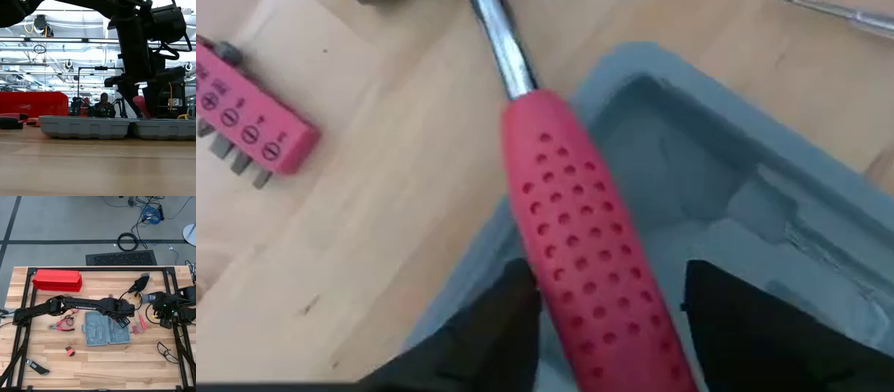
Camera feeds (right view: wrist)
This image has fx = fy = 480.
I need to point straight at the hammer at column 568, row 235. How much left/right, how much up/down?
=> Shift 1.0cm left and 1.6cm up.
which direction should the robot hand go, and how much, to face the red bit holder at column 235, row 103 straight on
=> Correction is 10.9cm left and 3.6cm up.
